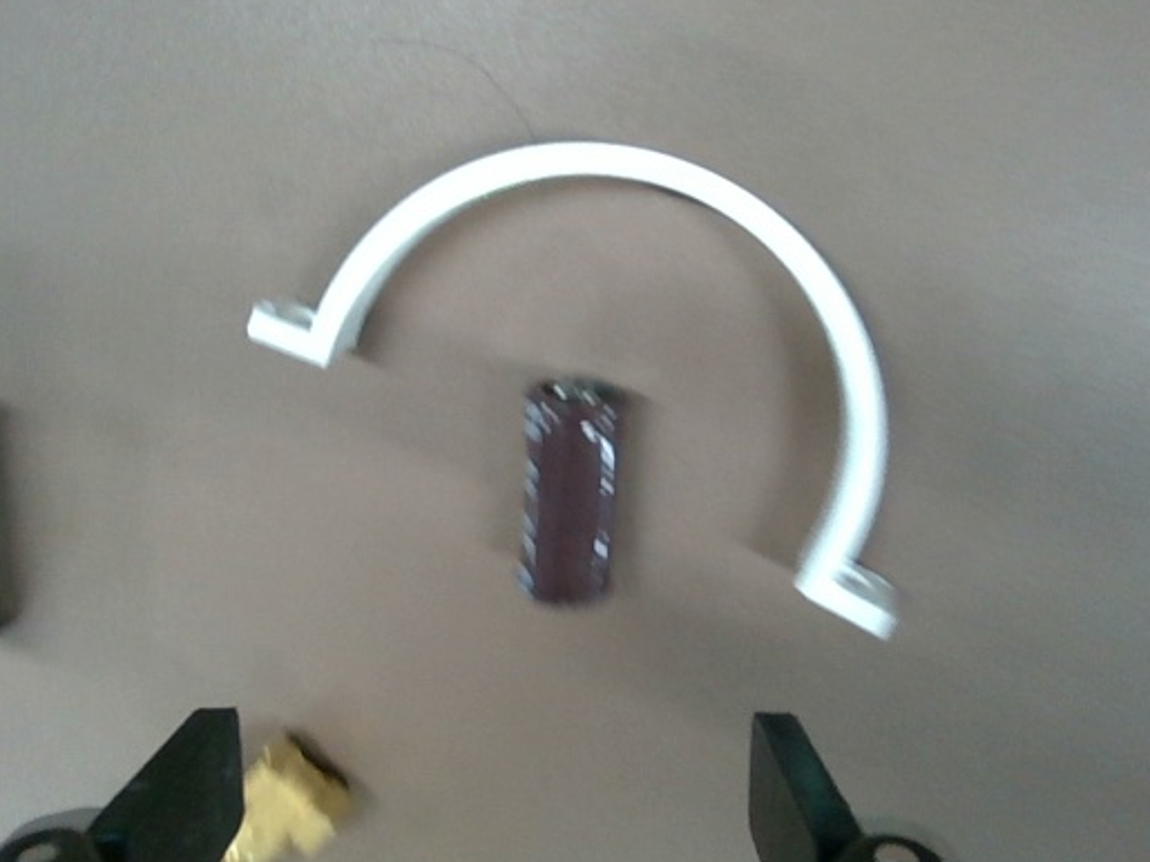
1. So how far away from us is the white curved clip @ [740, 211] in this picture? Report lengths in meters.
Depth: 0.217 meters.
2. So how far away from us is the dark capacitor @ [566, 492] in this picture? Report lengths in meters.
It's roughly 0.242 meters from the lens.
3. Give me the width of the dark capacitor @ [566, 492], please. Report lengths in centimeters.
roughly 2.6 centimeters
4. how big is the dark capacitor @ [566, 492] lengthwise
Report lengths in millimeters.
66 millimeters.
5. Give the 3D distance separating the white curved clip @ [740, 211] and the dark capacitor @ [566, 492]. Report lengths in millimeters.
Roughly 88 millimeters.
